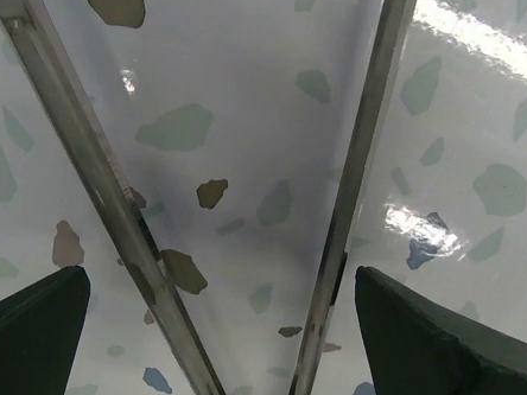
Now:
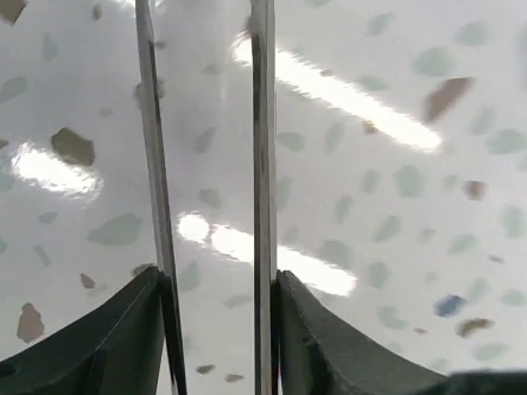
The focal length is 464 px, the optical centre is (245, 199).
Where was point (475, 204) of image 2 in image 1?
out of view
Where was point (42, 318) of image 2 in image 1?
[81, 242]
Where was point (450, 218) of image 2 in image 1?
out of view
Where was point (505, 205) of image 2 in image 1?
out of view
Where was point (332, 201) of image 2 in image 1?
[511, 99]
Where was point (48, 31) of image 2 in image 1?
out of view
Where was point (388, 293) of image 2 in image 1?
out of view
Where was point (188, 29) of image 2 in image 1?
out of view
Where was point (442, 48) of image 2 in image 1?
out of view
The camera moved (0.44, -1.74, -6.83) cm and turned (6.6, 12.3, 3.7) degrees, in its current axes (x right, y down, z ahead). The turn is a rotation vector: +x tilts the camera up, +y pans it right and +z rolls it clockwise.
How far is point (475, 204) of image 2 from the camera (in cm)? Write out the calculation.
In image 1: out of view, so can't triangulate
Depth by eye ≈ 23.0 cm
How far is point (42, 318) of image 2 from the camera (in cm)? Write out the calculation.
In image 1: (81, 242)
Lens distortion: small
Corrected for the turn = (81, 242) rotated by (-6.6, -12.3, -3.7) degrees = (-42, 320)
Disparity in x = -42 - 42 = -84 px
Pixels from centre = -42 - 245 = -287 px
Depth = (focal length × move right - pixels from centre × move ahead) / disparity = (464 × 0.44 - (-287) × (-6.83)) / (-84) = (204.16 - 1960.21) / (-84) = -1756.05 / (-84) = 20.9 cm
